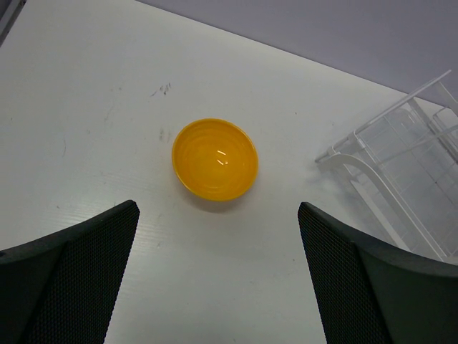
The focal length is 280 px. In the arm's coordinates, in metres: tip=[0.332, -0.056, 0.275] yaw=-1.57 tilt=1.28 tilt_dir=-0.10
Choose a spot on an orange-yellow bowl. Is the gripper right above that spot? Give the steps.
Orange-yellow bowl: pixel (213, 154)
Where the gripper would land: (167, 254)
Gap right in the picture ≈ 0.054 m
Gap up in the picture ≈ 0.147 m
Picture right, in the arm's axes = (cos(yaw), sin(yaw)) = (cos(-1.57), sin(-1.57)) = (0.001, -1.000)
Picture up, in the arm's axes = (-sin(yaw), cos(yaw)) = (1.000, 0.001)
Move = gap right · picture right + gap up · picture up = 0.054 · (0.001, -1.000) + 0.147 · (1.000, 0.001) = (0.147, -0.054) m
Target = tip + move = (0.332, -0.056) + (0.147, -0.054) = (0.479, -0.110) m
Distance to move = √(0.147² + (-0.054)²) = 0.157 m
Lined up (within 0.02 m)? 0.157 ≥ 0.02, so no
